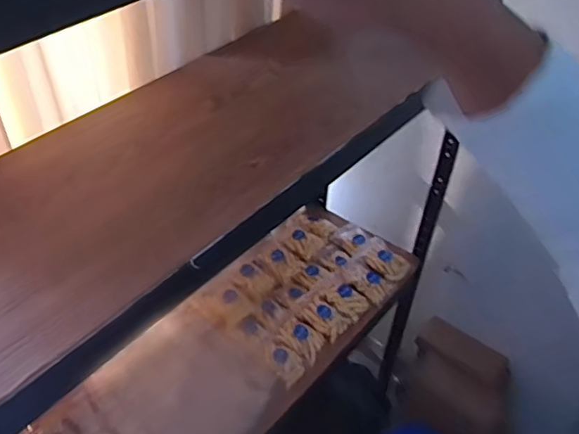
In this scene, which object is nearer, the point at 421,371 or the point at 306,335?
the point at 306,335

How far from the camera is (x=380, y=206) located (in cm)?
129.5

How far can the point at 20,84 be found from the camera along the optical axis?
615 mm

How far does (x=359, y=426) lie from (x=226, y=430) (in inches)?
23.86

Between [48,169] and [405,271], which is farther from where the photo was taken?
[405,271]

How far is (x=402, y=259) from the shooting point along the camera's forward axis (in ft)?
3.786

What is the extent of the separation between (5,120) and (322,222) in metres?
0.755

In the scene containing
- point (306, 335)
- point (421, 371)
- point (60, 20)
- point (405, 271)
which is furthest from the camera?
point (421, 371)

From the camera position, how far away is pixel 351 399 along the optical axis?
142.2 centimetres

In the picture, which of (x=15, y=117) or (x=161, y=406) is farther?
(x=161, y=406)

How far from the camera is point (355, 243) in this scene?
1.198m

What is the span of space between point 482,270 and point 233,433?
0.716 metres

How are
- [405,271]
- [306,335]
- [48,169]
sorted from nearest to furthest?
1. [48,169]
2. [306,335]
3. [405,271]

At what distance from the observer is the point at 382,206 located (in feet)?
4.244

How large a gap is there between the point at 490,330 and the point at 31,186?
3.704ft

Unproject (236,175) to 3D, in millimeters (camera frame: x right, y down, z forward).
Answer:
(-61, -47, 615)

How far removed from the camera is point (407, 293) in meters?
1.334

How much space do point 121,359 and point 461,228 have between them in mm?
794

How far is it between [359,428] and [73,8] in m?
1.260

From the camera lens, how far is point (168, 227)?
61.0 centimetres

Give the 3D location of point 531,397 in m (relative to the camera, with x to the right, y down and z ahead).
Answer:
(0.558, 0.419, 1.345)

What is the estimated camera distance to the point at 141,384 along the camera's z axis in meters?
0.924

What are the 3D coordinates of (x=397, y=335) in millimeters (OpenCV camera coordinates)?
(265, 296, 1400)
